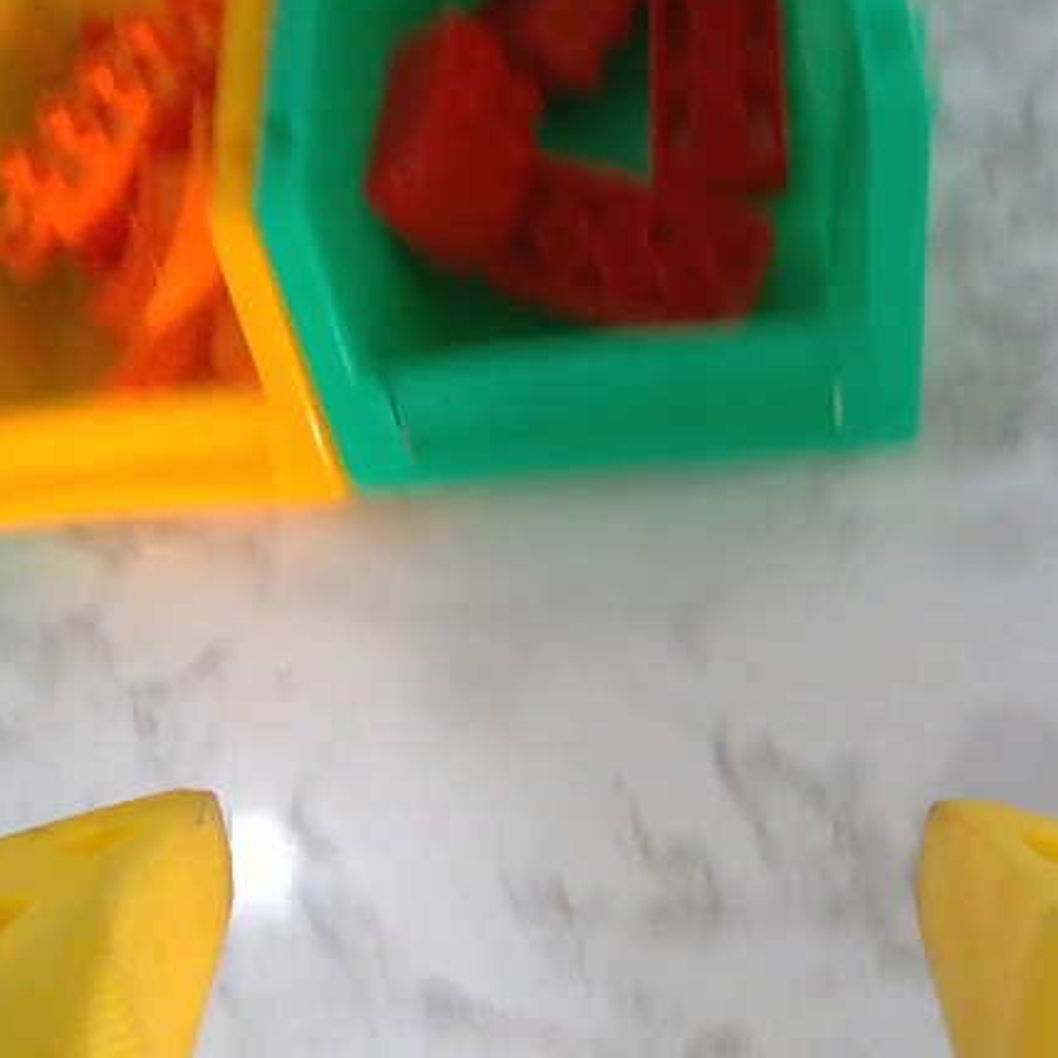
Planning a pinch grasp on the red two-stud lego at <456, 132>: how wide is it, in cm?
3.5 cm.
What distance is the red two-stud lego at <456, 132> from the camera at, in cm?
20.6 cm.
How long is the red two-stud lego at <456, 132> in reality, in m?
0.054 m.
